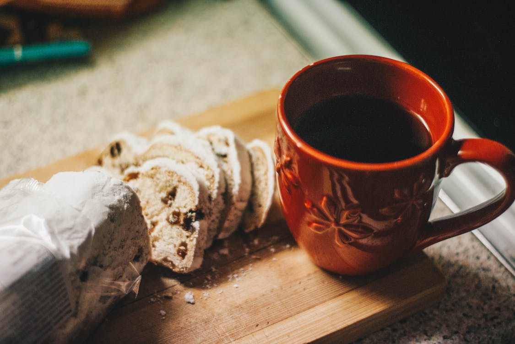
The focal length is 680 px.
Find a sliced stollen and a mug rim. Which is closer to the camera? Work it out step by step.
Sliced stollen: pixel (172, 211), depth ~ 39.7 cm
Mug rim: pixel (358, 164), depth ~ 32.2 cm
Comparison: 32.2 < 39.7
Closer to the camera: mug rim
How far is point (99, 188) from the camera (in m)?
0.36
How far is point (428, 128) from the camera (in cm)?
35.9
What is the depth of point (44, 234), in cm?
33.6
